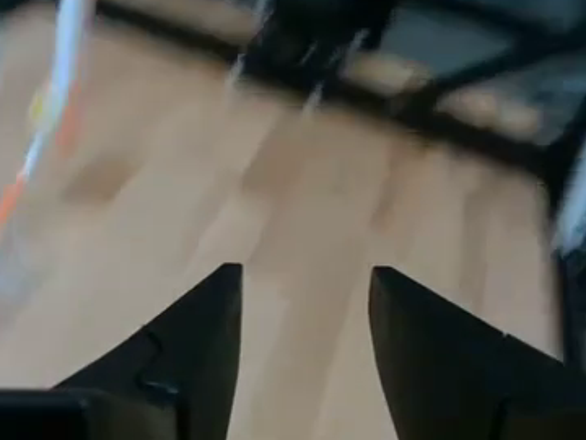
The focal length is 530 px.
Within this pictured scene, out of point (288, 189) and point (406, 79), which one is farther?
point (406, 79)

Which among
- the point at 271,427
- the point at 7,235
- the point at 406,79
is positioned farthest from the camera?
the point at 406,79

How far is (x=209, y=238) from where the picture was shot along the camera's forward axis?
1.584 ft

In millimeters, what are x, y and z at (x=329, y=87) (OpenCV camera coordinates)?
(46, -174, 688)

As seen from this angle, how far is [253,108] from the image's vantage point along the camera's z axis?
0.649 meters

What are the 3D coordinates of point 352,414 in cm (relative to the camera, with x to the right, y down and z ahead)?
(4.3, 14.4, 40.0)

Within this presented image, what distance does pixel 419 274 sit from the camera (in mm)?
517

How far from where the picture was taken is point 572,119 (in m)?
0.631

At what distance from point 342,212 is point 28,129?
338 millimetres

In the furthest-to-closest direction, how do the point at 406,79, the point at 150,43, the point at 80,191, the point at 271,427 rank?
the point at 406,79
the point at 150,43
the point at 80,191
the point at 271,427

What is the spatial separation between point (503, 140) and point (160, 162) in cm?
44.5

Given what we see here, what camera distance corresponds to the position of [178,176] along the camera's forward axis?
1.742 feet

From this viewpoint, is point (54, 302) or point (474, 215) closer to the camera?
point (54, 302)

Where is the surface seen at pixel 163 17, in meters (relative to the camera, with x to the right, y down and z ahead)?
(-0.188, -0.294, 0.739)

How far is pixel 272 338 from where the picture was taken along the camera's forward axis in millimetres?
426

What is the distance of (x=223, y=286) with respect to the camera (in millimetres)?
93

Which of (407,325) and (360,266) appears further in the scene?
(360,266)

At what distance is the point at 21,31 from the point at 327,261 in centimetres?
49.9

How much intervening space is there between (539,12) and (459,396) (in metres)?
1.052

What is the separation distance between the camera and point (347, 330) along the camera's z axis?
1.481 feet

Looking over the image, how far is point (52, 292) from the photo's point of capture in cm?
40.4

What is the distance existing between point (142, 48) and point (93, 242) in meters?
0.349

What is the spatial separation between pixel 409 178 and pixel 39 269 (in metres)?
0.408
